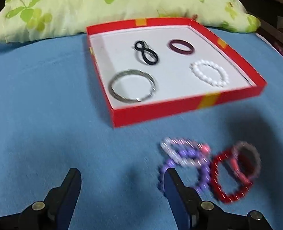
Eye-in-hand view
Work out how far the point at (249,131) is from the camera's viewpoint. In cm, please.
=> 21.3 centimeters
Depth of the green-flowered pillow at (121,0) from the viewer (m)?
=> 0.350 meters
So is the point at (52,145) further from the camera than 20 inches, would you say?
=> No
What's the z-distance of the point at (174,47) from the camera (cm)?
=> 31.5 centimeters
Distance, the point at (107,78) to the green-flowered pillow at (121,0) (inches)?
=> 9.2 inches
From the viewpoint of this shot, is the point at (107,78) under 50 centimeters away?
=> Yes
